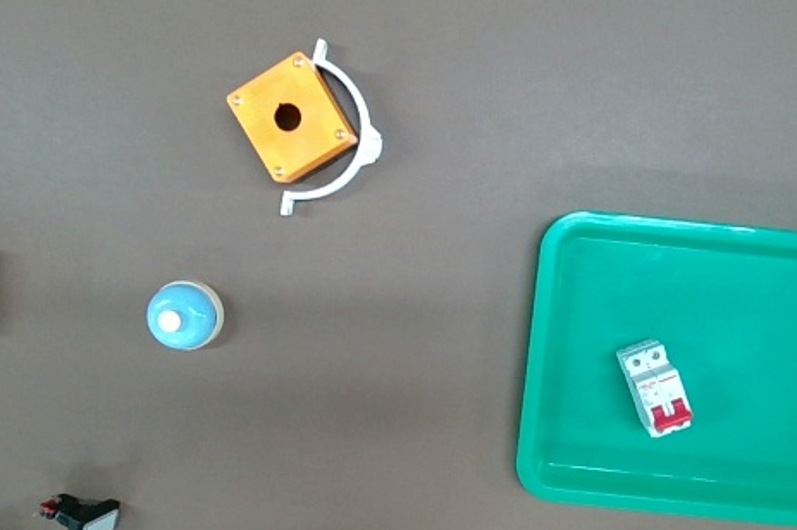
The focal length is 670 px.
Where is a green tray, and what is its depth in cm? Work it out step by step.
Position in the image: (785, 327)
Edge pixels: (708, 515), (735, 227)
Apparent size = sqrt((735 - 708)^2 + (515 - 227)^2) = 289 px
Actual size ≈ 25.8 cm
Depth = focal length * actual size / apparent size = 670 * 25.8 / 289 = 59.8 cm
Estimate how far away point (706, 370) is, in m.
0.605
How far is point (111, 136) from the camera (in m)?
0.594
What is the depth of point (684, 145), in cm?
57.5
